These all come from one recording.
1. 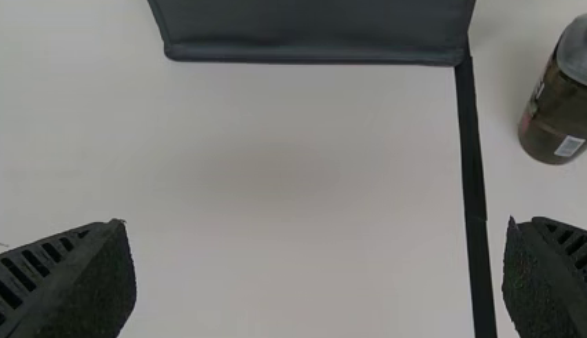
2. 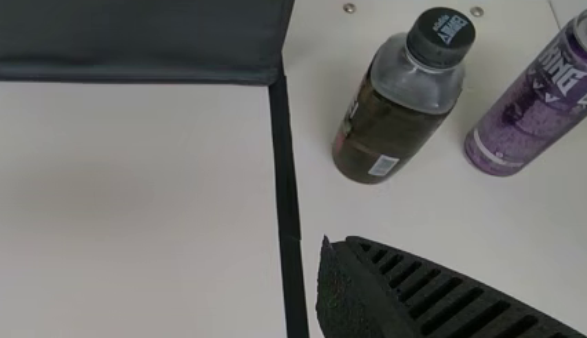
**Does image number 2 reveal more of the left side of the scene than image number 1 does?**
no

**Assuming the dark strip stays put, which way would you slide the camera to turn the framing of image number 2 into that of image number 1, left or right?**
left

